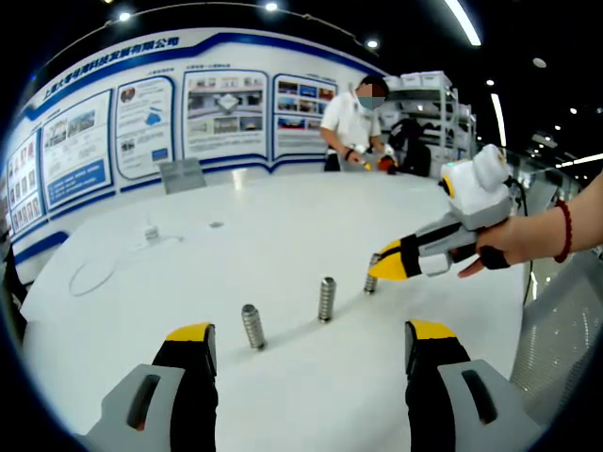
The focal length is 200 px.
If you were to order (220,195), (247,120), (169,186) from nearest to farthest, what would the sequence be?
(220,195) → (169,186) → (247,120)

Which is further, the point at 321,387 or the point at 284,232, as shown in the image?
the point at 284,232

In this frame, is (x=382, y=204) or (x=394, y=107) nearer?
(x=382, y=204)

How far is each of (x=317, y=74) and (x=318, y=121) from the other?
27.10 inches

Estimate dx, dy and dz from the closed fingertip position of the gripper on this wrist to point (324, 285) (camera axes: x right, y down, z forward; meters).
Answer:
(0.014, -0.005, 0.074)

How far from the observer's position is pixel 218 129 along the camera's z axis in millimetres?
1761

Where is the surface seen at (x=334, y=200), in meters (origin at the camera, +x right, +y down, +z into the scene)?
(0.095, -0.104, 0.667)

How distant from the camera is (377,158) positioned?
161.1 cm

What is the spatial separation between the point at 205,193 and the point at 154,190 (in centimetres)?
144.9

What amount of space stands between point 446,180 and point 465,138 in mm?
3593

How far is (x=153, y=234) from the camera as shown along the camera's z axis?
0.351m

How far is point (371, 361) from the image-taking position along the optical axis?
0.158 m

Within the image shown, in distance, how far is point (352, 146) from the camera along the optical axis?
4.497 feet

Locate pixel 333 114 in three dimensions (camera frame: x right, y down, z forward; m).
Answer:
(0.193, -0.863, 1.293)

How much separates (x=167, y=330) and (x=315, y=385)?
179mm

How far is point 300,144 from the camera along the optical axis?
2.371 metres

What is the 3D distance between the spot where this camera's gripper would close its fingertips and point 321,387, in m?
0.082

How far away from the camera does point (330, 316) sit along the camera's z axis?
8.26 inches

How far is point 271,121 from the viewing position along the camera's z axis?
6.739 feet

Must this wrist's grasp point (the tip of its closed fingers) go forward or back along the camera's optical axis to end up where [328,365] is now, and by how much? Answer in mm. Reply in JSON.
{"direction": "forward", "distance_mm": 42}

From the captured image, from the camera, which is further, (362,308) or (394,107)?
(394,107)

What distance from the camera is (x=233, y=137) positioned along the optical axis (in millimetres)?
1897

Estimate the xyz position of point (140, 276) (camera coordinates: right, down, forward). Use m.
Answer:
(-0.294, 0.081, 0.256)

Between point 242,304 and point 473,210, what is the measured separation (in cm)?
27.8

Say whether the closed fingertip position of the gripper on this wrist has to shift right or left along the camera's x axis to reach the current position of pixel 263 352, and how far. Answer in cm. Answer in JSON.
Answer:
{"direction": "left", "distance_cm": 4.7}

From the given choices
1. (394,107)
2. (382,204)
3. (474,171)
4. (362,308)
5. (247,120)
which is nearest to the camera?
(474,171)

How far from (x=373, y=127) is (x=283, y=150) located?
1.199m
